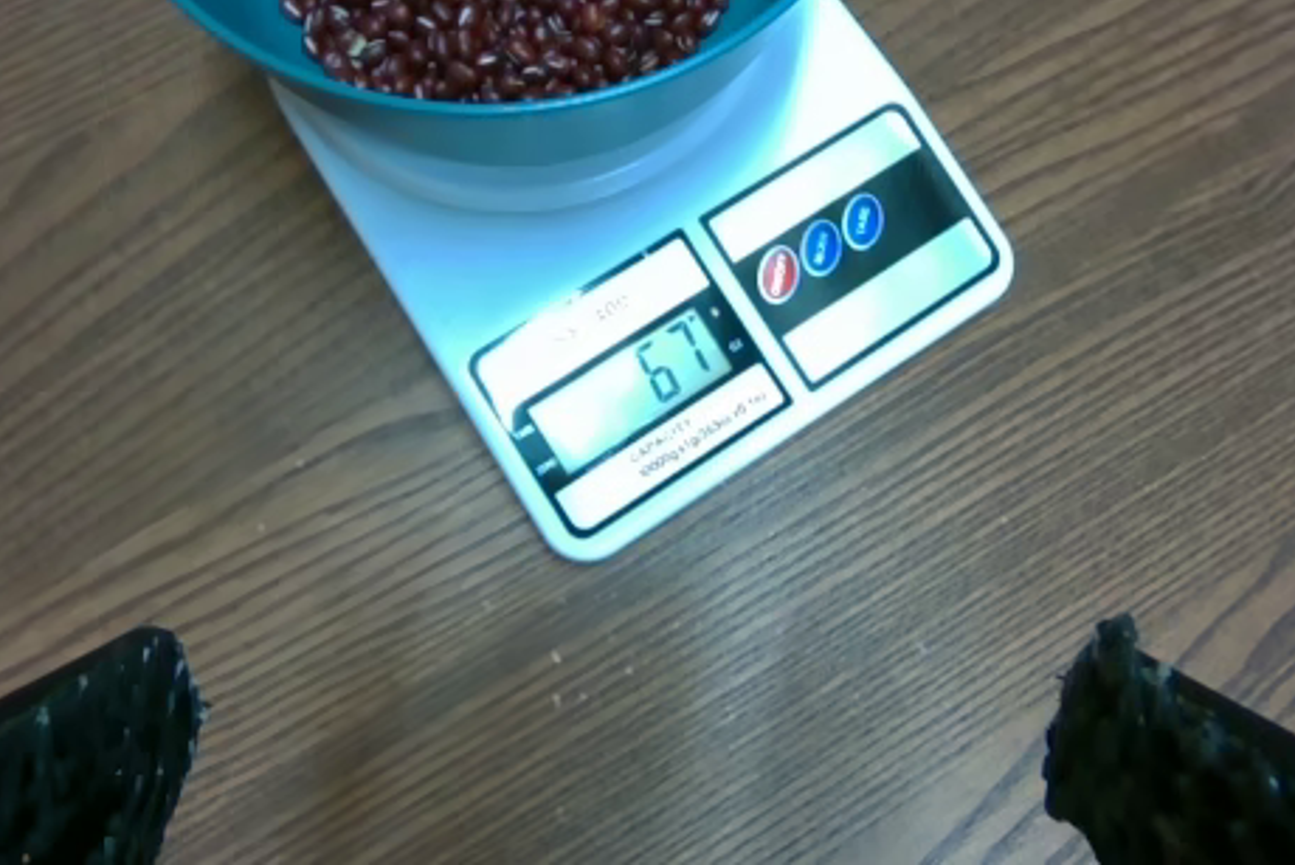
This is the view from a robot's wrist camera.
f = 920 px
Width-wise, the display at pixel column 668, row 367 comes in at 21 millimetres.
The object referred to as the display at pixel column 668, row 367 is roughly 50 millimetres long.
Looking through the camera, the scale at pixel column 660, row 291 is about 243 millimetres away.
